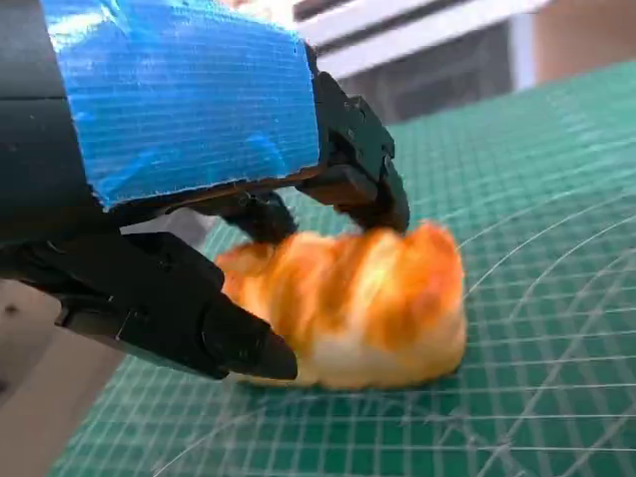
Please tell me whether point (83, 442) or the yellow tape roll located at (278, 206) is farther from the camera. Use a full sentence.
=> No yellow tape roll in view, so I can't say.
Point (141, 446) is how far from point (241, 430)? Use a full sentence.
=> As the crow flies, point (241, 430) to point (141, 446) is 0.047 metres.
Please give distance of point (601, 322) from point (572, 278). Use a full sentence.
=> The actual distance between point (601, 322) and point (572, 278) is close to 0.023 metres.
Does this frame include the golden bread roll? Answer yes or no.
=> yes
